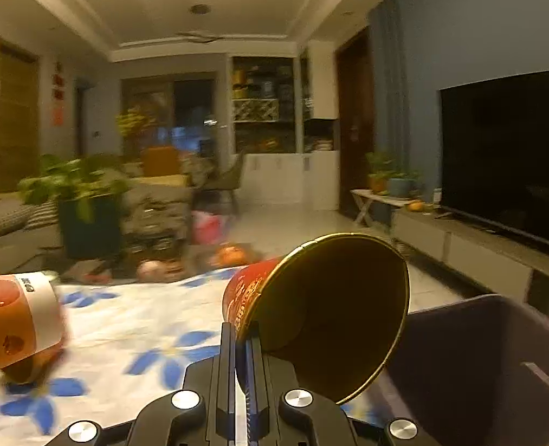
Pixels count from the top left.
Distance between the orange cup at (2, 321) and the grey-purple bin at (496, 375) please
0.52 metres
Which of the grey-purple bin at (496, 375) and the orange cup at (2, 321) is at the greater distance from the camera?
the grey-purple bin
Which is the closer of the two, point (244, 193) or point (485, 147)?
point (485, 147)
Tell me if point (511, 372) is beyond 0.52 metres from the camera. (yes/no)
no
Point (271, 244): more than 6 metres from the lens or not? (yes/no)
no
